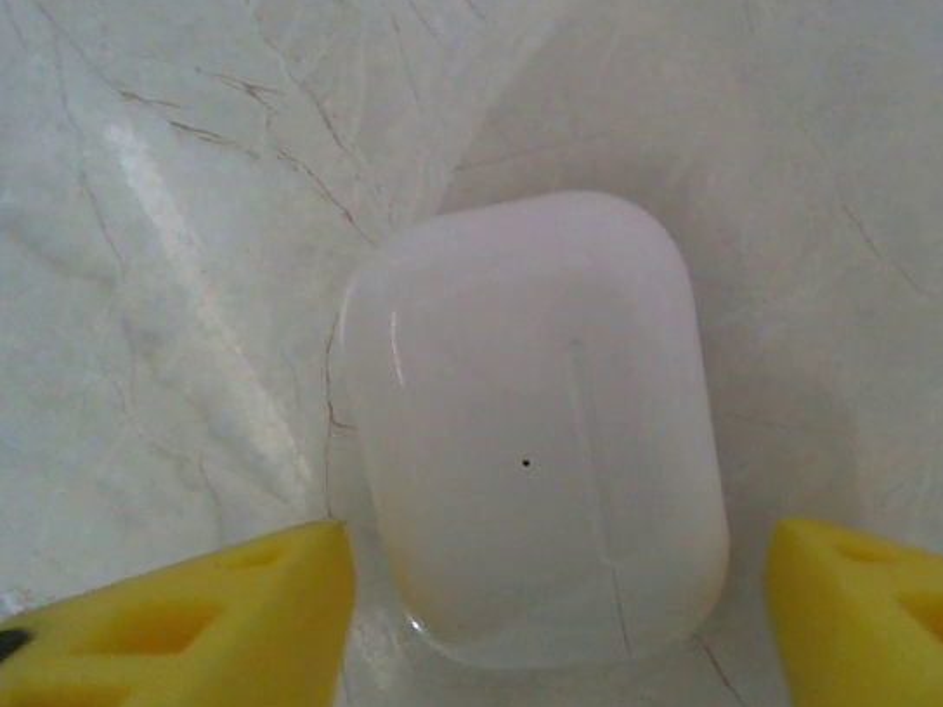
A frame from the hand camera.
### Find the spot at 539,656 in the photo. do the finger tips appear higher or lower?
higher

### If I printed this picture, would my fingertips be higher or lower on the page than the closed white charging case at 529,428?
lower

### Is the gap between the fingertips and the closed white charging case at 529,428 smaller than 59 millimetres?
yes

